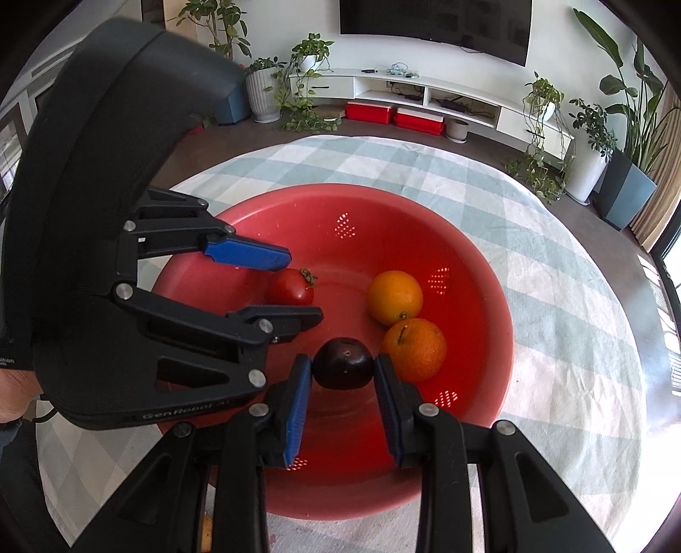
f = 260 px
Question: which of the red tomato located at x=292, y=287 and the dark plum located at x=343, y=364 does the camera see from farther away
Answer: Ranking the red tomato located at x=292, y=287 and the dark plum located at x=343, y=364 by depth, the farther comes out as the red tomato.

Question: Measure the straight-line distance from the red tomato located at x=292, y=287 to the dark plum located at x=343, y=364. In centimeters, please.
Answer: The direct distance between the red tomato located at x=292, y=287 and the dark plum located at x=343, y=364 works out to 6.7 cm.

Question: How far into the scene is the red colander bowl located at x=490, y=272, counting from the camera in centimeters?
Answer: The distance between the lens and the red colander bowl located at x=490, y=272 is 12.8 cm.

